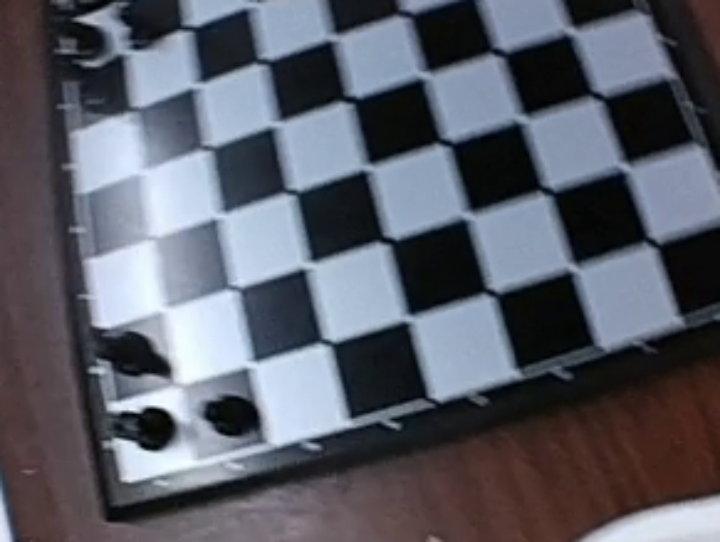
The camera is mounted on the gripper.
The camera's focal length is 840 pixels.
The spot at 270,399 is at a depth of 31.6 centimeters.
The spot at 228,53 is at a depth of 35.8 centimeters.
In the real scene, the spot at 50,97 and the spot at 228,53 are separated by 9.3 centimeters, point to point.
